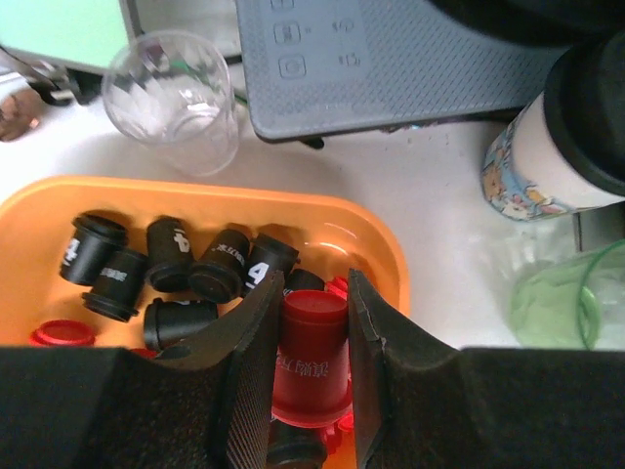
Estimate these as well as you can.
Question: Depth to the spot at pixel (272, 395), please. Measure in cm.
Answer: Close to 13 centimeters.

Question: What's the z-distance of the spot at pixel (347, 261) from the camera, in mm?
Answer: I'd estimate 272 millimeters.

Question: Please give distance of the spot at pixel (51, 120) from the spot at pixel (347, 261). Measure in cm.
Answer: Roughly 25 centimeters.

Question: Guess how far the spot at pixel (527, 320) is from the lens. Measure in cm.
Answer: About 24 centimeters.

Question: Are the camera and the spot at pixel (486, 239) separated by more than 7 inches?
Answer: yes

